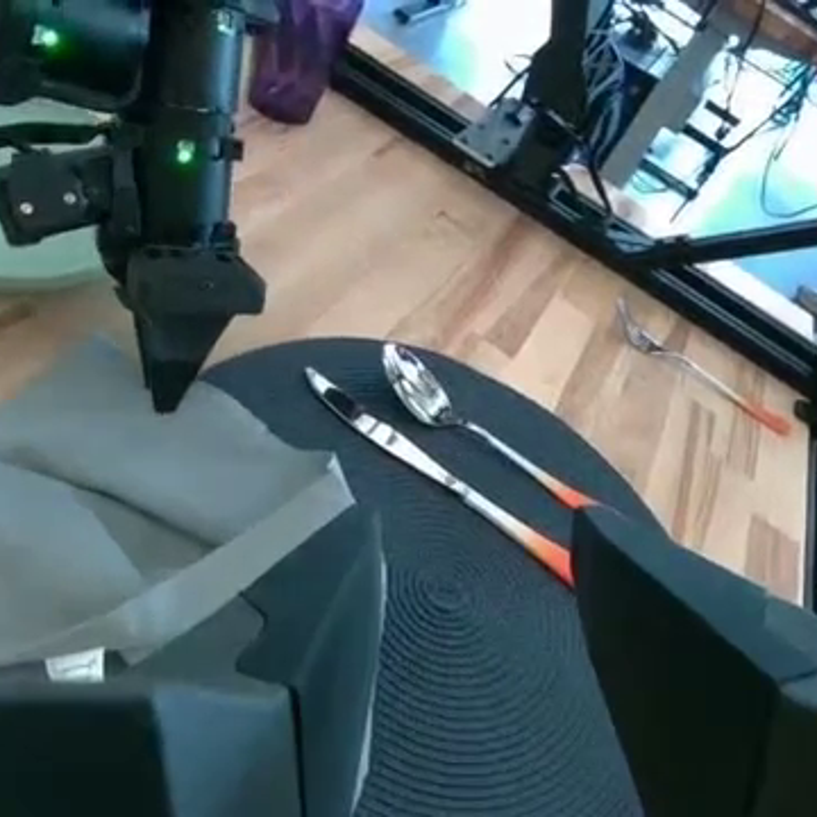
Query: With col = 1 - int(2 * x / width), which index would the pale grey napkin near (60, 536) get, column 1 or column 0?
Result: column 1
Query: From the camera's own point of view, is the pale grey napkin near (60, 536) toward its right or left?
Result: left
